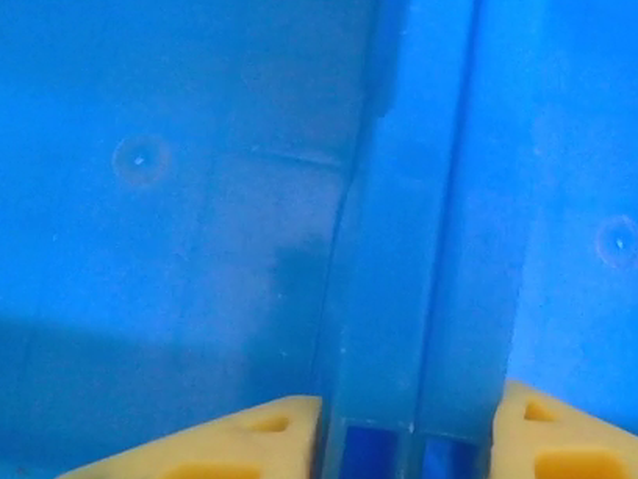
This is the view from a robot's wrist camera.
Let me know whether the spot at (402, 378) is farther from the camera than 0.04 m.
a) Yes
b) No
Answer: a) Yes
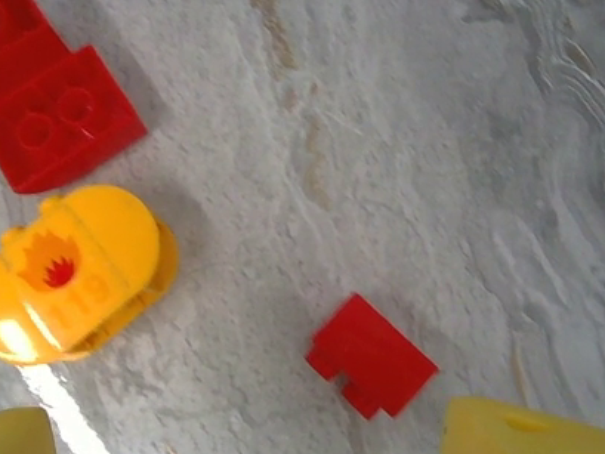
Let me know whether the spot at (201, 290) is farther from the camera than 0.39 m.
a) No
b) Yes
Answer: a) No
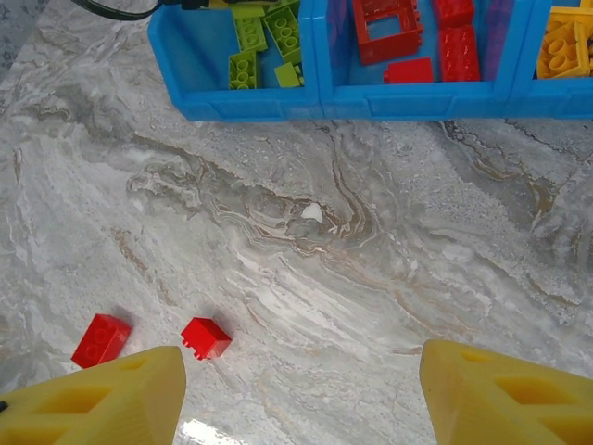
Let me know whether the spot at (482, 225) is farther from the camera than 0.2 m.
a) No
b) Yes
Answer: b) Yes
